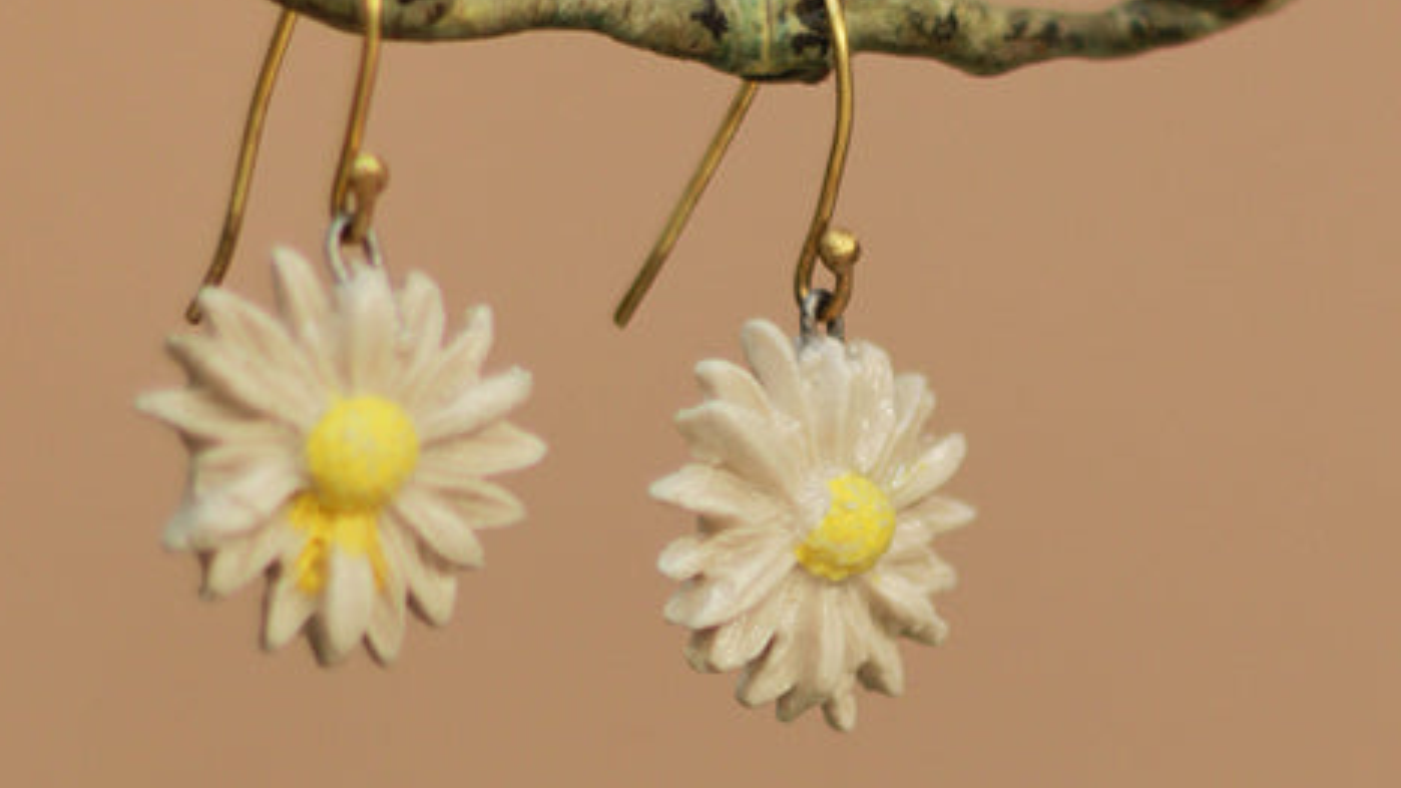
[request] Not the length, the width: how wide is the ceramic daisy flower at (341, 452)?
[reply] roughly 2 cm
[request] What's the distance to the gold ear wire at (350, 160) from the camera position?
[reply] roughly 22 cm
